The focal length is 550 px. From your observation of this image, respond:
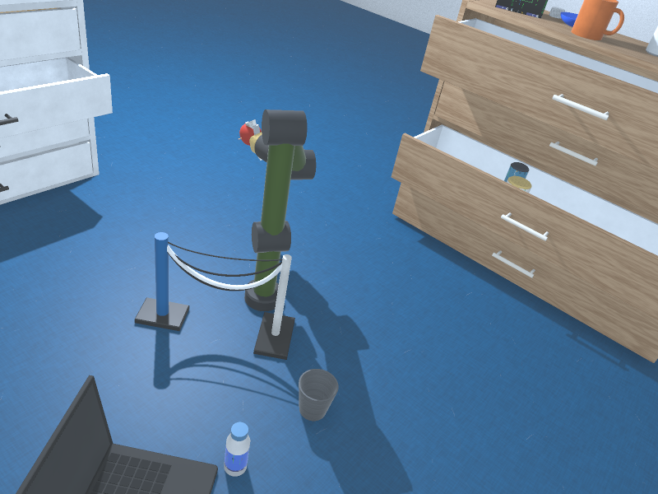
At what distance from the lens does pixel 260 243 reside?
1.236 metres

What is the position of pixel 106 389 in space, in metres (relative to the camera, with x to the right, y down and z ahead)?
(-0.451, 0.288, 1.108)

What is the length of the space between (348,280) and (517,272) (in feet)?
1.632

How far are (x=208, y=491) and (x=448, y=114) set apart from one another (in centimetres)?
120.9

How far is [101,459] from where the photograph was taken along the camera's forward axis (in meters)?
0.965

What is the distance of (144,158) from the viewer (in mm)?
1847

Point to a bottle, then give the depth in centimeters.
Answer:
(237, 449), 95.8 centimeters

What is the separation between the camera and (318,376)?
1.143 m

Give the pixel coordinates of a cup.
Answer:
(316, 389)

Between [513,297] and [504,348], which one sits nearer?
[504,348]

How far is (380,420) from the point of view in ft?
3.805

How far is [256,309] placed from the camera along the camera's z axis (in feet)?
4.444

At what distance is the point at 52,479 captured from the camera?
80.5 centimetres

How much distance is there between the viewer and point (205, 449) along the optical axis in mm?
1038

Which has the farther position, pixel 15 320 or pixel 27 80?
pixel 27 80

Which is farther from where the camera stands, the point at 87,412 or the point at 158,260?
the point at 158,260

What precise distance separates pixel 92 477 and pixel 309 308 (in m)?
0.628

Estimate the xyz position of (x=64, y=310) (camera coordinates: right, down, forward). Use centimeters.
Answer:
(-60.6, 14.6, 125.4)

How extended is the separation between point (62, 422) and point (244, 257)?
0.753 meters
